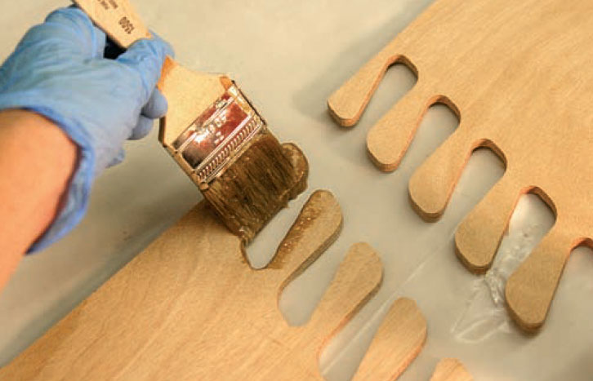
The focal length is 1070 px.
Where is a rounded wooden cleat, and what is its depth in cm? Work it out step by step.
Position in the image: (538, 279)
Edge pixels: (518, 324), (561, 224)
Size in the image = √((561 - 518)² + (324 - 224)²) = 109 px
Actual size ≈ 7.8 cm
Depth = focal length × actual size / size in the image = 1070 × 7.8 / 109 = 76.6 cm
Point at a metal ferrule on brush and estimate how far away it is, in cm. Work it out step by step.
Position in the image: (219, 135)
Edge pixels: (192, 168), (248, 101)
Size in the image = √((248 - 192)² + (168 - 101)²) = 87 px
Actual size ≈ 6.3 cm
Depth = focal length × actual size / size in the image = 1070 × 6.3 / 87 = 77.5 cm
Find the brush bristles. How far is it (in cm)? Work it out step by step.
Position in the image: (258, 185)
Edge pixels: (224, 222), (295, 146)
Size in the image = √((295 - 224)² + (222 - 146)²) = 104 px
Actual size ≈ 7.9 cm
Depth = focal length × actual size / size in the image = 1070 × 7.9 / 104 = 81.3 cm
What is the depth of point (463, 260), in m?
0.798
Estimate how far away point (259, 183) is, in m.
0.815
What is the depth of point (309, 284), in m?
0.811
